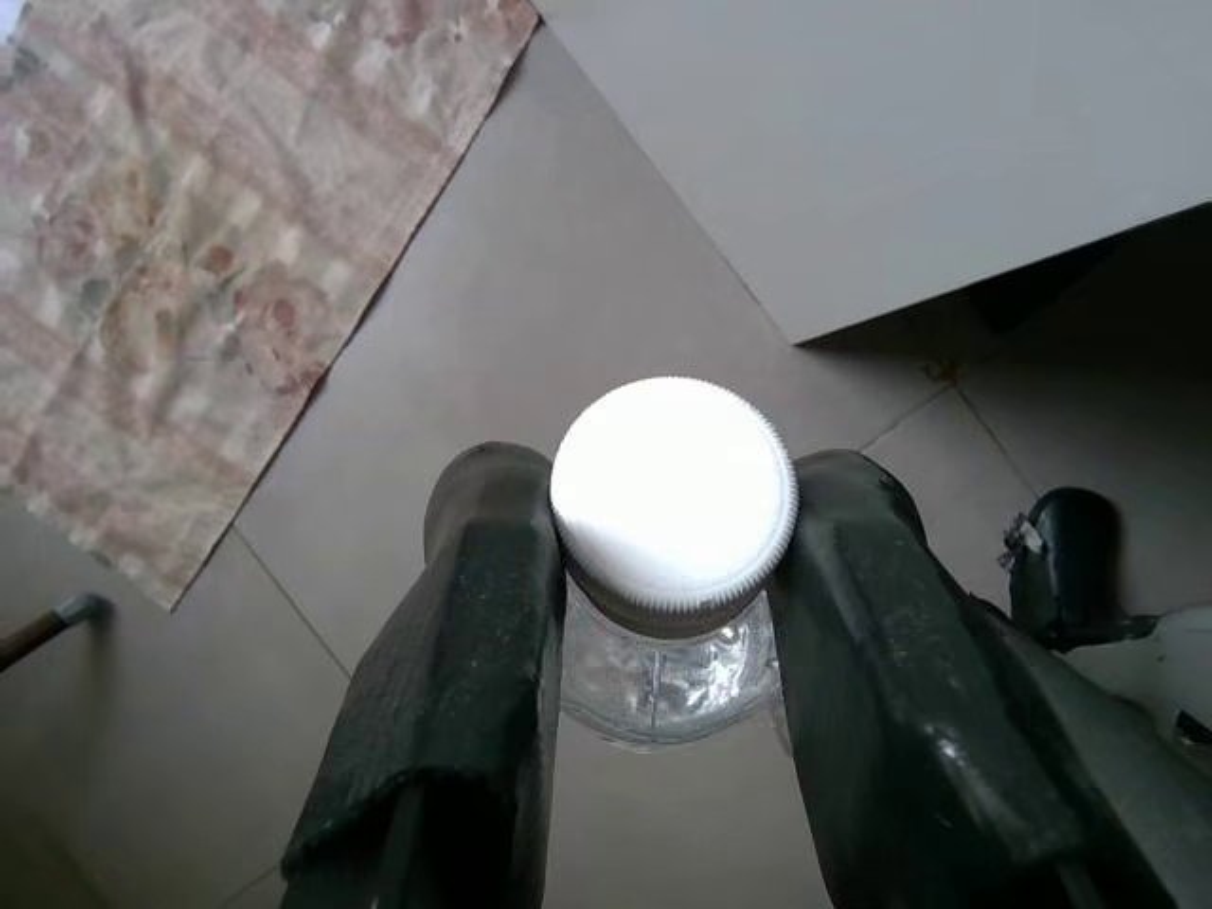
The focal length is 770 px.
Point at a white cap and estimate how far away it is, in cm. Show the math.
Location: (675, 500)
Edge pixels: (563, 539), (791, 470)
Apparent size = √((791 - 563)² + (539 - 470)²) = 238 px
True size ≈ 2.5 cm
Depth = focal length × true size / apparent size = 770 × 2.5 / 238 = 8.1 cm
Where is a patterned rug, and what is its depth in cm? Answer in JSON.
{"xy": [224, 169], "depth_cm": 66.1}
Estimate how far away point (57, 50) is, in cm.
66.6
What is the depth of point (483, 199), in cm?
64.3
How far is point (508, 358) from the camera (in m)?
0.66
